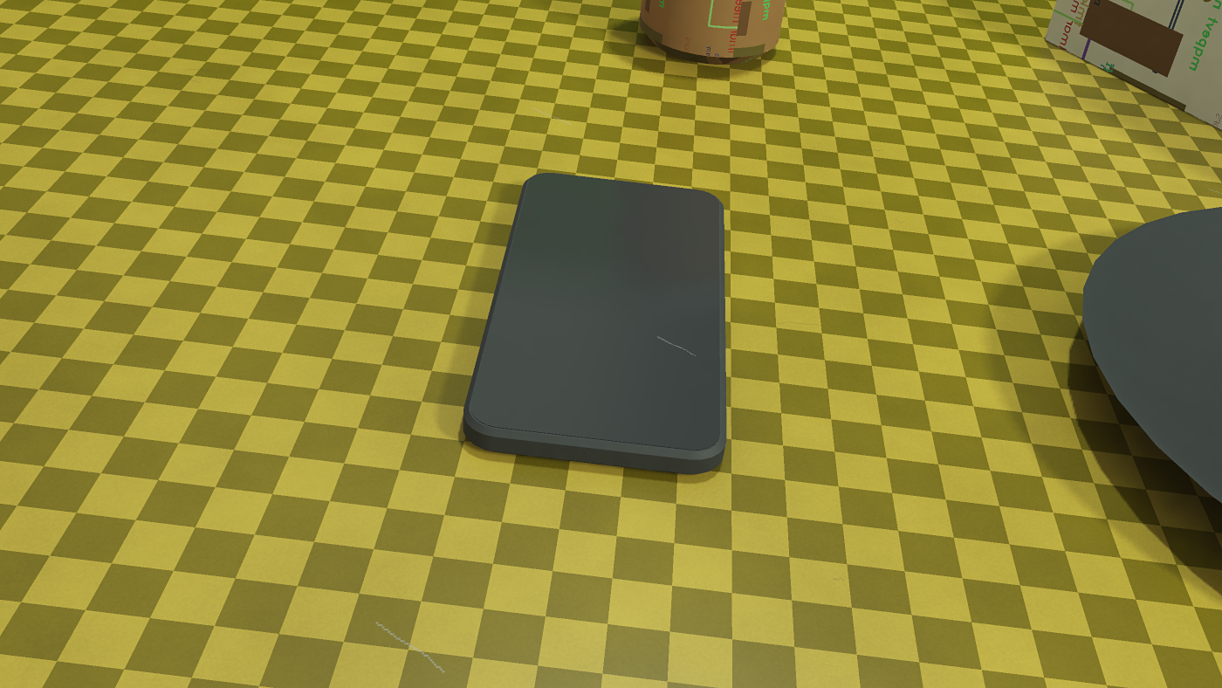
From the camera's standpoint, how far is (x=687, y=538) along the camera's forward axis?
0.310 metres

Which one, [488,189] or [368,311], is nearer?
[368,311]

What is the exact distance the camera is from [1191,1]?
0.545 meters

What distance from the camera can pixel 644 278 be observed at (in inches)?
15.39

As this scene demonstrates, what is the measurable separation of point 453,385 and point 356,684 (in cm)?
10.6

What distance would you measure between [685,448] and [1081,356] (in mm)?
147

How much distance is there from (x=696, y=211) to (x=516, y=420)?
0.431 feet

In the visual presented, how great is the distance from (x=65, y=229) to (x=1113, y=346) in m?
0.325

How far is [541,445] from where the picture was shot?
32.5 cm

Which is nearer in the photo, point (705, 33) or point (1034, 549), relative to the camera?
point (1034, 549)

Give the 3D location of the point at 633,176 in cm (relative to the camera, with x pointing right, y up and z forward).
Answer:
(0.8, 6.2, 46.2)

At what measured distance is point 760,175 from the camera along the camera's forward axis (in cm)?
47.2

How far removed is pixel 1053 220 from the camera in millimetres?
465

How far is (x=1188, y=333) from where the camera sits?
1.290 ft

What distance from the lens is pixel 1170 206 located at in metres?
0.484

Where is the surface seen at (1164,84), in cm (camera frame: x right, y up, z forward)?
(25.2, 11.8, 56.6)

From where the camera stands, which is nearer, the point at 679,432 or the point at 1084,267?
the point at 679,432
